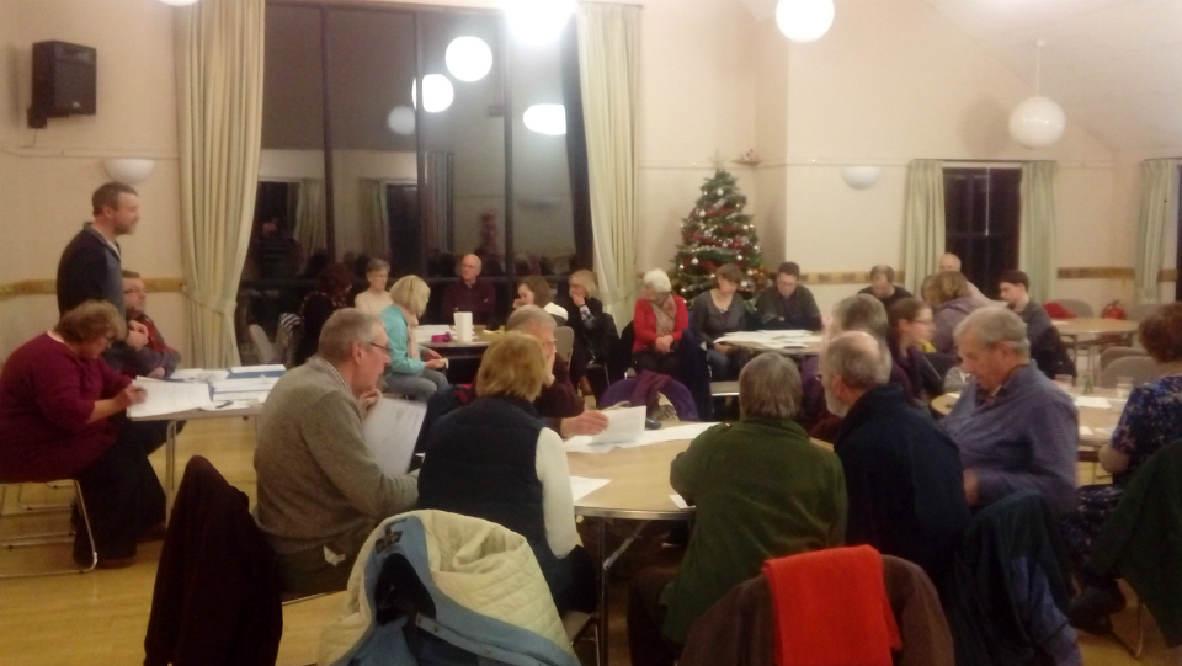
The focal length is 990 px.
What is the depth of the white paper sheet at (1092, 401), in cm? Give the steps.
Edge pixels: (1074, 401), (1110, 403)
True size ≈ 16.9 cm
Size in the image = √((1110 − 1074)² + (403 − 401)²) = 36 px
Distance from the camera = focal length × true size / size in the image = 990 × 16.9 / 36 = 464.8 cm
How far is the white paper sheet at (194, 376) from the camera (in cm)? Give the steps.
Edge pixels: (170, 375), (227, 376)
True size ≈ 31.7 cm
Size in the image = √((227 − 170)² + (376 − 375)²) = 57 px
Distance from the camera = focal length × true size / size in the image = 990 × 31.7 / 57 = 550.6 cm
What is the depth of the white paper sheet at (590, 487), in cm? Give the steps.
Edge pixels: (570, 487), (610, 481)
True size ≈ 12.9 cm
Size in the image = √((610 − 570)² + (487 − 481)²) = 40 px
Distance from the camera = focal length × true size / size in the image = 990 × 12.9 / 40 = 319.3 cm
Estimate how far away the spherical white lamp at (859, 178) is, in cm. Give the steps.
Edge pixels: (842, 177), (879, 177)
True size ≈ 34.5 cm
Size in the image = 879 − 842 = 37 px
Distance from the camera = focal length × true size / size in the image = 990 × 34.5 / 37 = 923.1 cm
